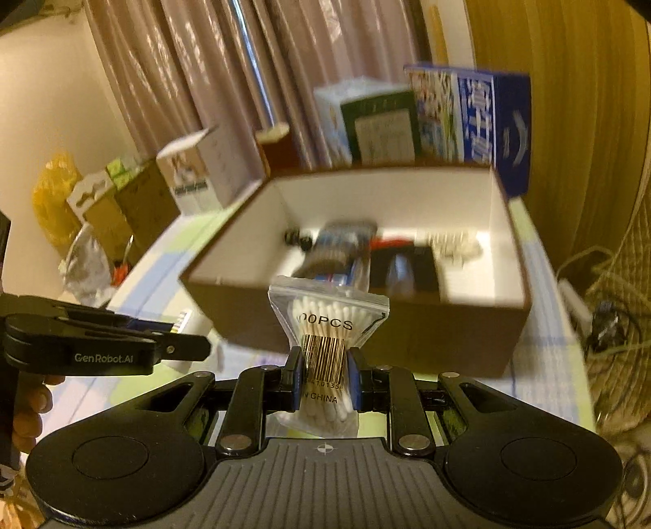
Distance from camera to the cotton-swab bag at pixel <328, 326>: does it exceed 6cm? yes
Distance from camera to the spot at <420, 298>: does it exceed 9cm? yes
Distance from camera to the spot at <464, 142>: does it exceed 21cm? yes
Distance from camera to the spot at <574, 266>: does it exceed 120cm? no
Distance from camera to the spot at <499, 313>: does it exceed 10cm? yes
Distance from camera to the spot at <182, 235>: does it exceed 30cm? yes
